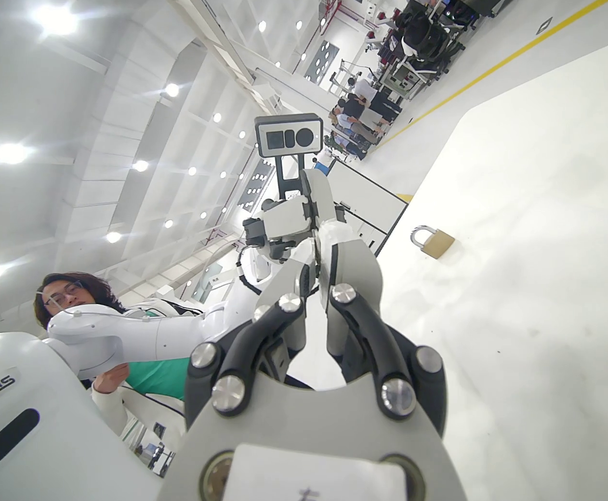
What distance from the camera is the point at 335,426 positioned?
0.210 ft

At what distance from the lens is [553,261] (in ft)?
0.655

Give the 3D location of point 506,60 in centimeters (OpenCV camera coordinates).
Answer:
(178.4, -166.4, 175.2)

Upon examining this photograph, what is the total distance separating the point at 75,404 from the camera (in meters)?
0.308

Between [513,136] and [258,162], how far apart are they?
19.757 ft

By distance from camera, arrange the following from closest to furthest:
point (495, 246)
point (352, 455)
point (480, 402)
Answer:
point (352, 455) → point (480, 402) → point (495, 246)

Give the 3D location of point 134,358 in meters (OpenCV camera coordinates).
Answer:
(-0.364, 0.233, 0.488)

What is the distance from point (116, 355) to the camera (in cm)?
47.5

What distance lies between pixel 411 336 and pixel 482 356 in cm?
11.7

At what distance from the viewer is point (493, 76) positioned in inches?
72.75

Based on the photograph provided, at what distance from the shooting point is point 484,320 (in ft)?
0.793

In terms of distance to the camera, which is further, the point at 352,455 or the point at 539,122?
the point at 539,122

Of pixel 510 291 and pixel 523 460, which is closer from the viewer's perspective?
pixel 523 460

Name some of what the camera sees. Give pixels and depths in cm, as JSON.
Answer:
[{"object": "padlock", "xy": [434, 241], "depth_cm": 35.9}, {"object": "white table", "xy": [524, 307], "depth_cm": 20.7}]

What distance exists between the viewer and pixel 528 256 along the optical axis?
0.743ft

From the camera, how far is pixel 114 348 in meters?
0.473

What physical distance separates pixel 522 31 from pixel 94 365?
3.477 m

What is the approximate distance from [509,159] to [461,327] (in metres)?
0.257
